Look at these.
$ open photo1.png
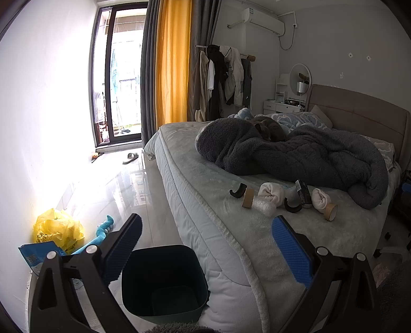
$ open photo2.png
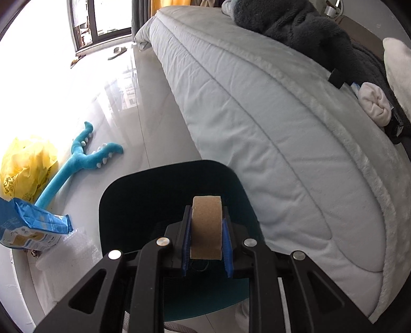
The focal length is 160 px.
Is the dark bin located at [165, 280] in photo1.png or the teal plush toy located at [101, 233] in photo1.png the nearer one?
It's the dark bin.
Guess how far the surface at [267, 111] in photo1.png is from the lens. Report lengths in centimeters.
Roughly 246.1 centimetres.
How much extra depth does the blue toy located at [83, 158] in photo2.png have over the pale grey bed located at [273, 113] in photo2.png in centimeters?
Roughly 32.1 centimetres.
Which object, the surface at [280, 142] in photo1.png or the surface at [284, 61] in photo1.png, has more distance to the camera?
The surface at [284, 61] in photo1.png, by depth.
